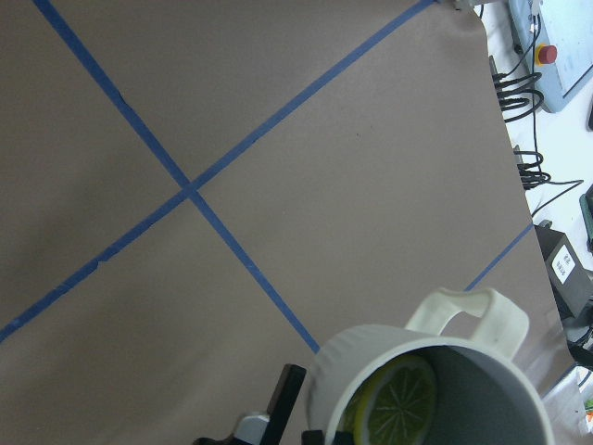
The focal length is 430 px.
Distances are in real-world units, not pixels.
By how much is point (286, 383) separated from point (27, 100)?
11.25 inches

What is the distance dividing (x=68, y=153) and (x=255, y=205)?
0.18 m

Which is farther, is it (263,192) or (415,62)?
(415,62)

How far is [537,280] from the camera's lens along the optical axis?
752 millimetres

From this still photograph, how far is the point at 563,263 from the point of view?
2.781ft

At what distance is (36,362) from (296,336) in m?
0.27

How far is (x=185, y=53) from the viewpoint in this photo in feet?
1.24

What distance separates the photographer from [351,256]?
530mm

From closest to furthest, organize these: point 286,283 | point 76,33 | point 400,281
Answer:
point 76,33 < point 286,283 < point 400,281

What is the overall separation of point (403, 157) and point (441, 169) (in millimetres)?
70

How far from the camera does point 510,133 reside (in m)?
0.76

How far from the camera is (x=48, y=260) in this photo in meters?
0.36

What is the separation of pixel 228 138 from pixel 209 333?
206 millimetres

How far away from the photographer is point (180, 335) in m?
0.44

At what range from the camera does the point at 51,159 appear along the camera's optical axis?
0.35 m

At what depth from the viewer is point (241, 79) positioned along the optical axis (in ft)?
1.33

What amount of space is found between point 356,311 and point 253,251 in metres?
0.18

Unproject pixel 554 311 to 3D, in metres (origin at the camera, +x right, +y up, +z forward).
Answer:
(0.484, -0.162, 0.808)

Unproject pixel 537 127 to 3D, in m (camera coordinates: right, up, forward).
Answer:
(0.452, 0.183, 0.807)

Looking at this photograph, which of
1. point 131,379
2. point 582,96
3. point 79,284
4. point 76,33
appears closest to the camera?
point 76,33

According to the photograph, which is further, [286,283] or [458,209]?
[458,209]

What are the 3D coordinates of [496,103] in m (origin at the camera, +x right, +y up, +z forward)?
(0.270, 0.165, 0.584)
